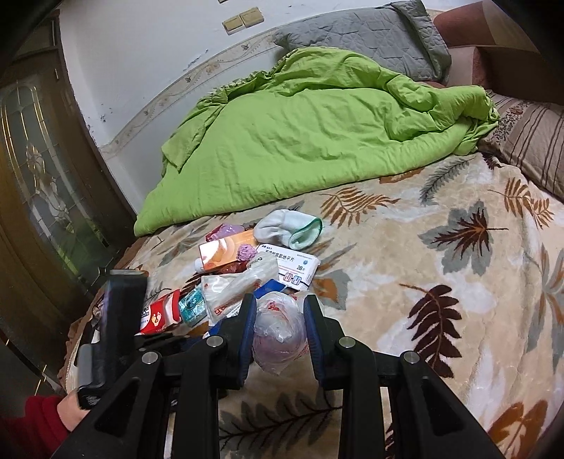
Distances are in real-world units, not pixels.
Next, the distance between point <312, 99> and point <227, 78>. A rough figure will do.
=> 46 centimetres.
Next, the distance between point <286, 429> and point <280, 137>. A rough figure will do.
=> 61 centimetres.
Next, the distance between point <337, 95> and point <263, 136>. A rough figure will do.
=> 26 centimetres.
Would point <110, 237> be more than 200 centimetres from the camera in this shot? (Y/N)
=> N.
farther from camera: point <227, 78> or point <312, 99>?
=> Point <227, 78>.
